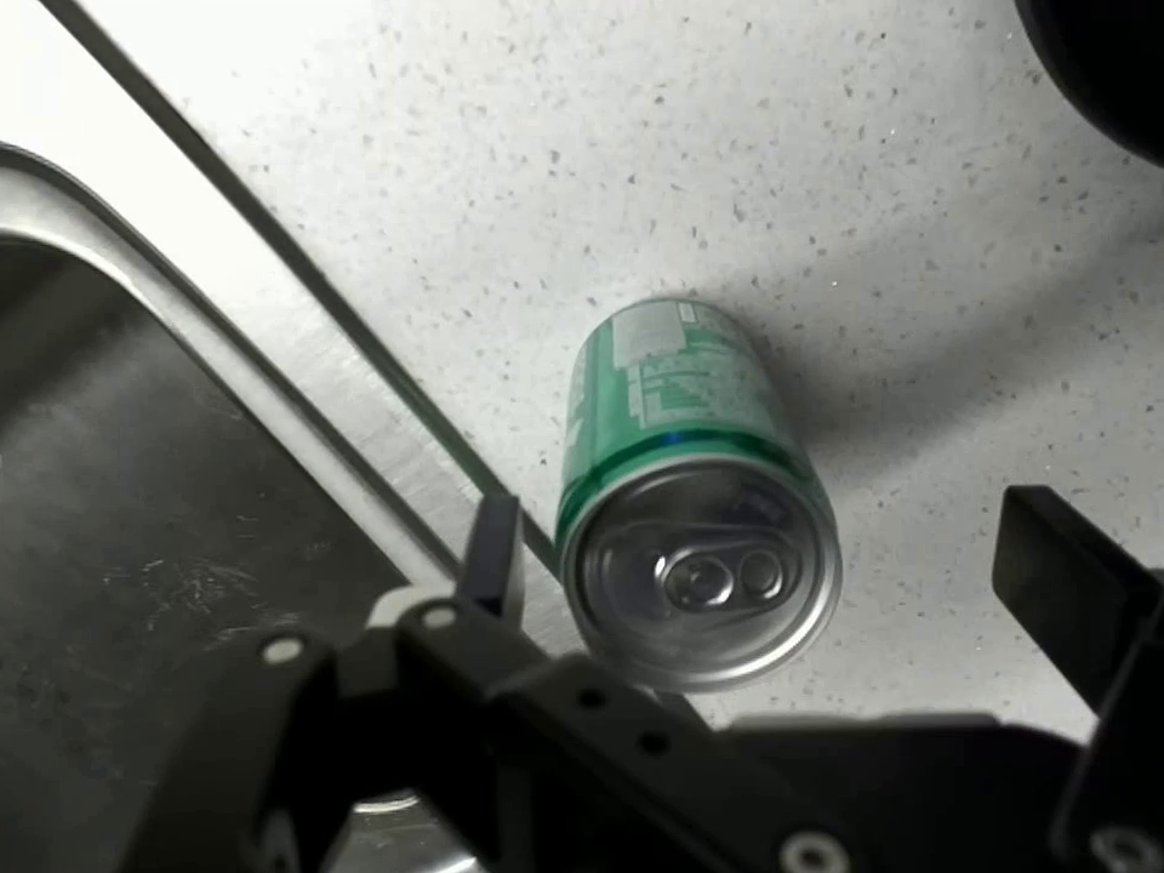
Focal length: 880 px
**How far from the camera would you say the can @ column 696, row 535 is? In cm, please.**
around 16.7 centimetres

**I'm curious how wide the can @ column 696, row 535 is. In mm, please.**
around 52 millimetres

